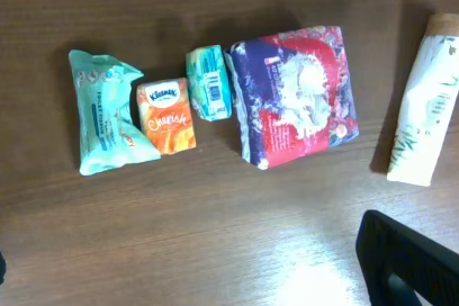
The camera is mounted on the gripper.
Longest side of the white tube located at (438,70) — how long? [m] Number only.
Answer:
0.210
